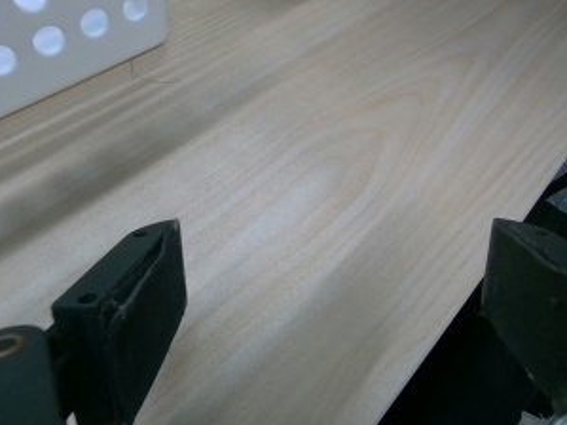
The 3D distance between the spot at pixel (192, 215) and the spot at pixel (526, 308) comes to 9.5 cm.
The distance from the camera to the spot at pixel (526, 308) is 7.8 cm.
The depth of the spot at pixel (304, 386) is 11.2 cm.
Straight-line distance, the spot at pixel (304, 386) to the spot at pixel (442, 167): 9.5 cm.
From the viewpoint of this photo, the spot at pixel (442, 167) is 15.5 cm away.
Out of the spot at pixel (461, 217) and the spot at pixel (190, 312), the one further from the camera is the spot at pixel (461, 217).
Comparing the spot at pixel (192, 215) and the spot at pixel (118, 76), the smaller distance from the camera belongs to the spot at pixel (192, 215).
